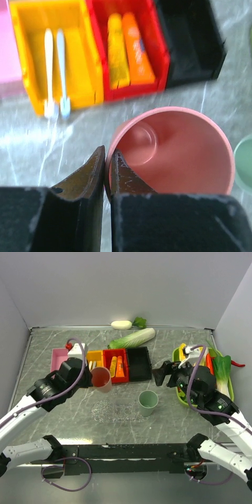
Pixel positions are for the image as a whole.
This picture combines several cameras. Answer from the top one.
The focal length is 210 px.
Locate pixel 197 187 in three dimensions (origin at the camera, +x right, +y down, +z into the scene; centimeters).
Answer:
(5.6, 4.9, 16.8)

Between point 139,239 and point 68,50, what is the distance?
427 millimetres

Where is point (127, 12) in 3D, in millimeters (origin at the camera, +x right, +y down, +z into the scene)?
(3, -224, 415)

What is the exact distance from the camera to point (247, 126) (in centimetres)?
48.1

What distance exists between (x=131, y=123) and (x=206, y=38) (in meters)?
0.382

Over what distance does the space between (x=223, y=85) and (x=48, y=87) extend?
1.227ft

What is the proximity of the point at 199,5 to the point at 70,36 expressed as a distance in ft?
0.878

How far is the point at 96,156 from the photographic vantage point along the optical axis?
11.9cm

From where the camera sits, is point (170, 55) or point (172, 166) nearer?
point (172, 166)

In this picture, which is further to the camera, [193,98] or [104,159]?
[193,98]

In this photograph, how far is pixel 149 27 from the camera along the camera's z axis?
39.2cm

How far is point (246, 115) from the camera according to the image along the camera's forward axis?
1.590 feet

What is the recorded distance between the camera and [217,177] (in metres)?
0.155

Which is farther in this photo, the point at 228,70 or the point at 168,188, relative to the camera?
the point at 228,70

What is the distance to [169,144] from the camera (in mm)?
207

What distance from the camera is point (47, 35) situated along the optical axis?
0.394 meters

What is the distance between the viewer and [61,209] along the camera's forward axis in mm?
40
